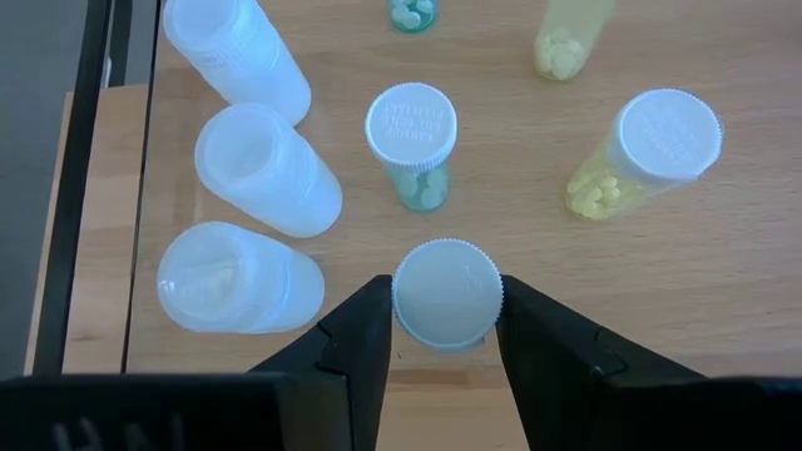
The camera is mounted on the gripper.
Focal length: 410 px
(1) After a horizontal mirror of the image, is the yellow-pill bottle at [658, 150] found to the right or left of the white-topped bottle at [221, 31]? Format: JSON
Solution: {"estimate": "left"}
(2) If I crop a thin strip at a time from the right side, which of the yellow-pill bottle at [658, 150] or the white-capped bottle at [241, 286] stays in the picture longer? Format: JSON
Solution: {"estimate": "the white-capped bottle"}
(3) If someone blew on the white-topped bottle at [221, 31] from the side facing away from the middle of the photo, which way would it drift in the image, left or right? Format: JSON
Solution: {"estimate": "right"}
